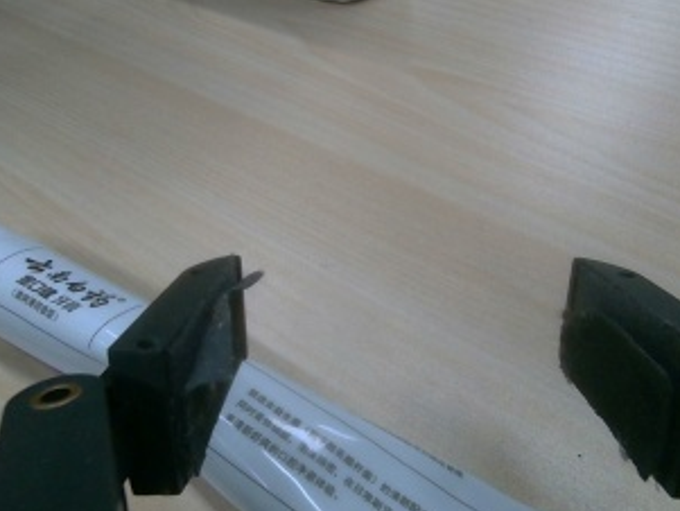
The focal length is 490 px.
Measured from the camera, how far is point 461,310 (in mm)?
159

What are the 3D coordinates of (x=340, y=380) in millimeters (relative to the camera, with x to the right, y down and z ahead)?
(0, 38, 151)

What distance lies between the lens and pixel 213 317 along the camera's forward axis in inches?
3.19

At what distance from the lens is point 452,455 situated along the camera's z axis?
13.5cm

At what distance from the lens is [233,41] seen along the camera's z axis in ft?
0.858

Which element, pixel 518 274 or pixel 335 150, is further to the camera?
pixel 335 150

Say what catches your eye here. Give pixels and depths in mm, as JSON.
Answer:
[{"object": "white toothpaste tube", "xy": [267, 432], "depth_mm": 115}]

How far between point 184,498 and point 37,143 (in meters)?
0.182

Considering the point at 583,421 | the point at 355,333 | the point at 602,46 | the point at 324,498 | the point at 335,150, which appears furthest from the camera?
the point at 602,46

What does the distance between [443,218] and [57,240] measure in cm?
14.9

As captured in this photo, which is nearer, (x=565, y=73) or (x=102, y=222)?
(x=102, y=222)

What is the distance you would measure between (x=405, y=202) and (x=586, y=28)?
0.145 meters

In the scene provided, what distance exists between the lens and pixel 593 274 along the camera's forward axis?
0.276ft

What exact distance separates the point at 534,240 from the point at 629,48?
128 millimetres

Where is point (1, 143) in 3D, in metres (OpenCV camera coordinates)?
(-0.158, -0.052, 0.233)

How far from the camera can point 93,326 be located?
13.2cm

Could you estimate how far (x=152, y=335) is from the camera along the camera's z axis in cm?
6.9

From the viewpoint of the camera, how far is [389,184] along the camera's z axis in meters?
0.193
